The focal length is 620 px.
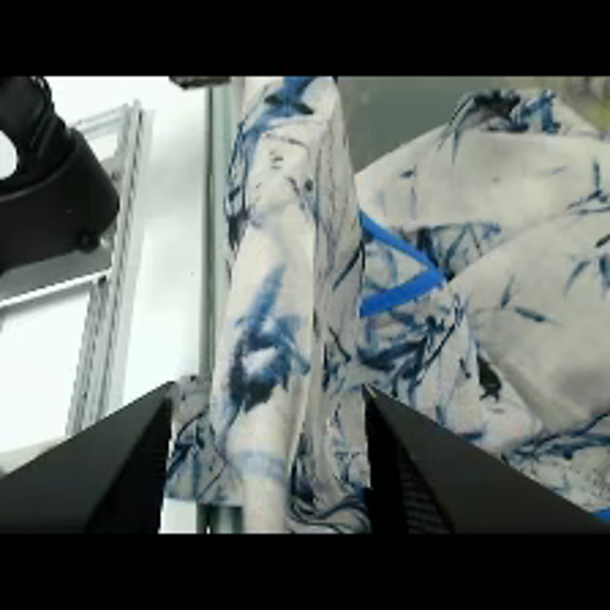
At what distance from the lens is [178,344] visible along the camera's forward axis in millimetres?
489

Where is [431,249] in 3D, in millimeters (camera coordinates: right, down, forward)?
(111, -58, 417)

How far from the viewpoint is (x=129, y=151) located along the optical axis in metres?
0.696

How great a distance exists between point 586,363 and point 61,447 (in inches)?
11.67

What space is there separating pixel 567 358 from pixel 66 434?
13.31 inches

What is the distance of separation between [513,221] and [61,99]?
70.9cm

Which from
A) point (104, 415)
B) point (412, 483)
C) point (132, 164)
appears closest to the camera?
point (412, 483)

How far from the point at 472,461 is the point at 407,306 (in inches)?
8.95

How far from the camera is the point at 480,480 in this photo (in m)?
0.104

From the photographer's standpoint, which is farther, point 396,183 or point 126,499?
point 396,183

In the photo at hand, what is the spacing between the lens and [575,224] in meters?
0.373

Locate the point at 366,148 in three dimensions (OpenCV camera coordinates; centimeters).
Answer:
(9.2, -17.2, 57.1)

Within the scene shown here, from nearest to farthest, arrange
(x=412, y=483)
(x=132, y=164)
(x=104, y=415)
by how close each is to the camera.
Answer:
(x=412, y=483), (x=104, y=415), (x=132, y=164)

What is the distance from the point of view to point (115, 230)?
1.972 ft

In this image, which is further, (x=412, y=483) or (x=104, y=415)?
(x=104, y=415)

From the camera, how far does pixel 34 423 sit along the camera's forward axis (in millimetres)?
483

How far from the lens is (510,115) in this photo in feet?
1.463

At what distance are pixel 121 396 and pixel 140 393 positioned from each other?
16 mm

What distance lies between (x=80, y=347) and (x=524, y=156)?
0.367m

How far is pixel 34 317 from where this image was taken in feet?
1.876

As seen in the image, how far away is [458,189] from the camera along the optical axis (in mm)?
435

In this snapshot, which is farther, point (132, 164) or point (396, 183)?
point (132, 164)

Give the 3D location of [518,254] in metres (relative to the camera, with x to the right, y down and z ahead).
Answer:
(0.153, -0.049, 0.378)
